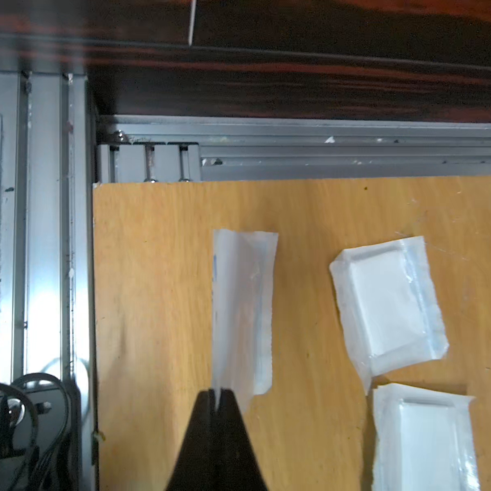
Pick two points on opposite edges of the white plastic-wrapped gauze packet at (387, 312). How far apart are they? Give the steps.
Physical span ≈ 8.7 cm
Edge pixels: (342, 324), (436, 301)
Span in the image = √((436 - 342)² + (324 - 301)²) = 97 px
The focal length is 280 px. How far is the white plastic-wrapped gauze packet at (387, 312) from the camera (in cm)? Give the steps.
Distance from the camera = focal length · physical span / span in the image = 280 · 8.7 / 97 = 25.1 cm
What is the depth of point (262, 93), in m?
0.267
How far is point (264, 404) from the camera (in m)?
0.209
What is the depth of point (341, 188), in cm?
25.6
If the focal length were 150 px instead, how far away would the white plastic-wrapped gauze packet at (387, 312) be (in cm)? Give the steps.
Distance from the camera = focal length · physical span / span in the image = 150 · 8.7 / 97 = 13.5 cm
